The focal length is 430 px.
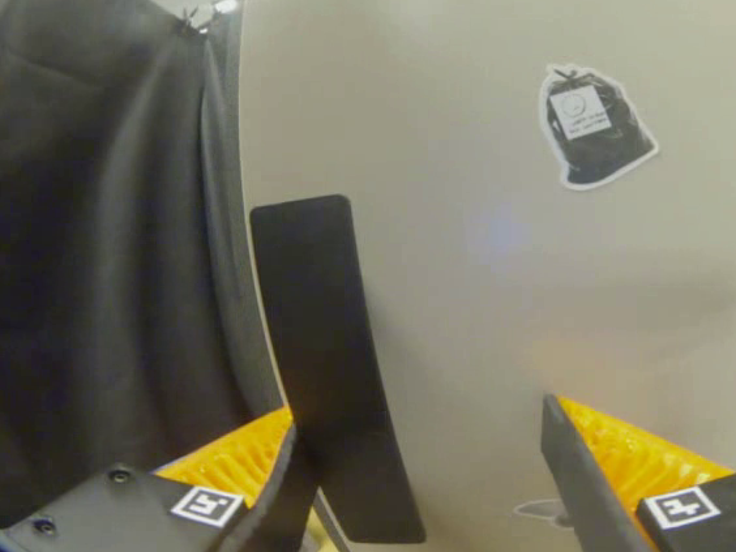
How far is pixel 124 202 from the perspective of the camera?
0.690m

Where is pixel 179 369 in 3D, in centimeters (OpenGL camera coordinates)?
(-36.3, -20.8, -74.1)

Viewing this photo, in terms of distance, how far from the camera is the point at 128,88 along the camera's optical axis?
681mm

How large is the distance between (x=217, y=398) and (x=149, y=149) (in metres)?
0.567

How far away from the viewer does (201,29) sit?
86.7cm

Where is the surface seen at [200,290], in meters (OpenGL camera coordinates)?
(-0.339, -0.040, -0.816)

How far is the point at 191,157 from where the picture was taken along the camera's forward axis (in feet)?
2.738

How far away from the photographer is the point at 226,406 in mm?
805

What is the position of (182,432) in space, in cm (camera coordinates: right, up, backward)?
(-36.4, -34.0, -70.5)

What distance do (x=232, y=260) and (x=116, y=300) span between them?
0.250m

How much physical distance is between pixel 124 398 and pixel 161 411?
0.266 feet

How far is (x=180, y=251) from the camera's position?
0.792 meters

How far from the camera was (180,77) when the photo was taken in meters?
0.811

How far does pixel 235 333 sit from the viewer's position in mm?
796

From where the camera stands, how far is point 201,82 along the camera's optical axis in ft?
2.852
